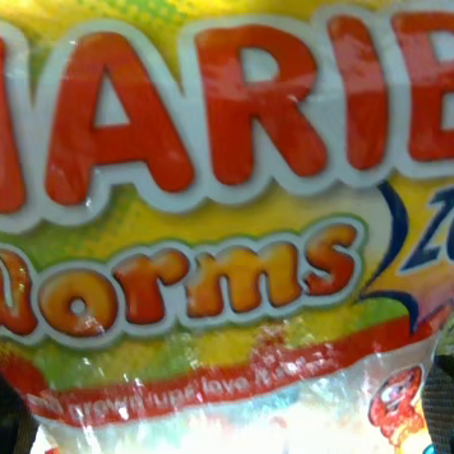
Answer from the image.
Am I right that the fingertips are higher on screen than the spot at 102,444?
Yes.
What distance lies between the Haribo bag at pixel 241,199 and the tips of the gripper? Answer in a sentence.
Distance from the claw tips to the Haribo bag at pixel 241,199 is estimated at 56 millimeters.
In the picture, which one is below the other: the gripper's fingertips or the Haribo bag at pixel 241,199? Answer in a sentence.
In the picture, the gripper's fingertips are below the Haribo bag at pixel 241,199.
